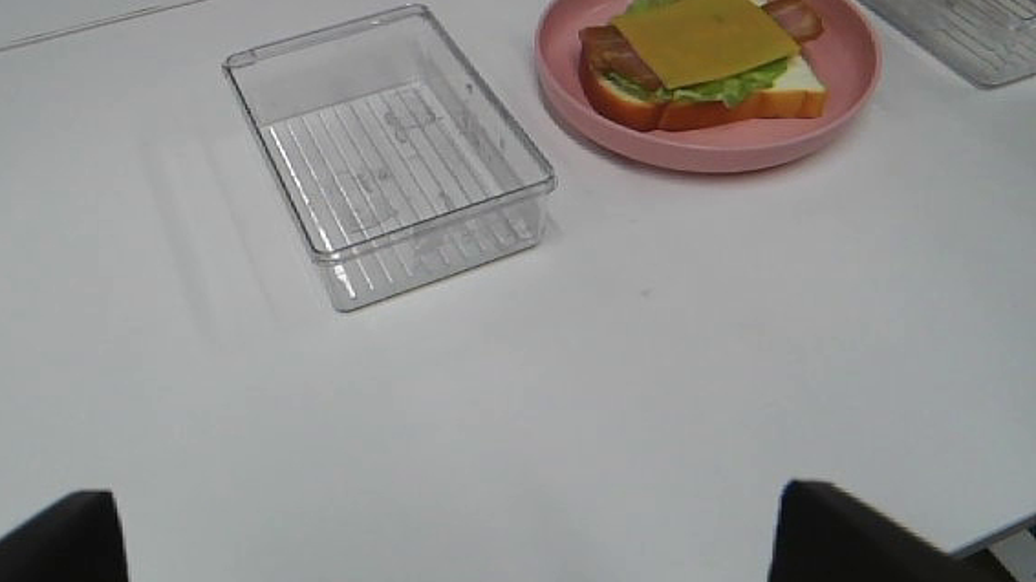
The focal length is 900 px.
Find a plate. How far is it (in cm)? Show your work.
Position in the image: (842, 57)
Opposite edges: (537, 64), (879, 64)
Size in the image = 879 - 537 = 342 px
Physical size ≈ 20.4 cm
Distance from the camera = focal length × physical size / size in the image = 900 × 20.4 / 342 = 53.7 cm
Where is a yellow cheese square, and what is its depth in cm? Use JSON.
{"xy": [712, 35], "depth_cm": 56.2}
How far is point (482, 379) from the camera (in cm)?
44.1
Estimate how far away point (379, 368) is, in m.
0.45
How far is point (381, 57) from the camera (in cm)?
58.5
